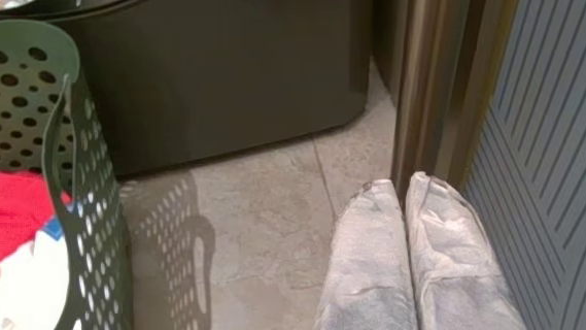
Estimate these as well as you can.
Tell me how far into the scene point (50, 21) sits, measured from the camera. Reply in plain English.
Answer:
From the viewpoint of this photo, point (50, 21) is 69.6 centimetres away.
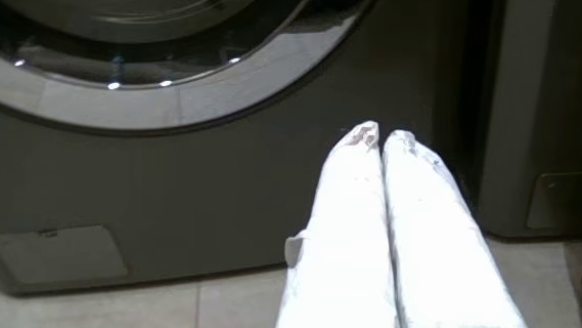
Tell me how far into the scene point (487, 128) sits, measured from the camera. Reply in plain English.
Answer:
From the viewpoint of this photo, point (487, 128) is 83.4 centimetres away.
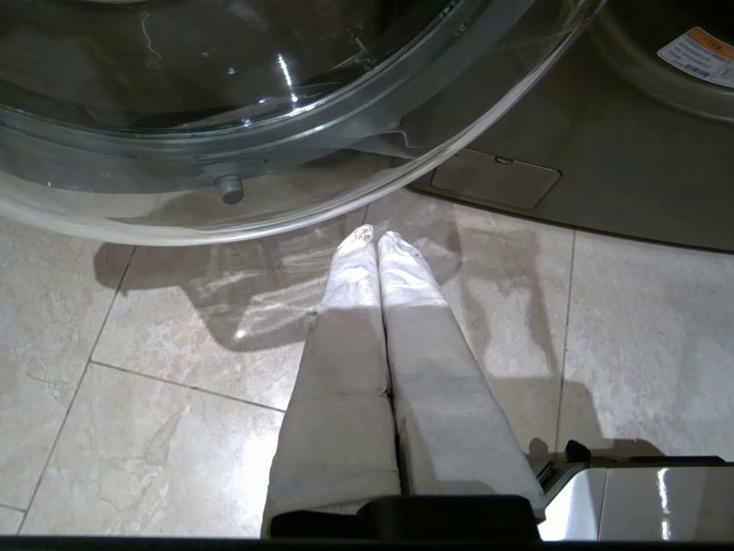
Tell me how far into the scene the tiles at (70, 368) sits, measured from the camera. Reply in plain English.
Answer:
From the viewpoint of this photo, the tiles at (70, 368) is 68.4 centimetres away.
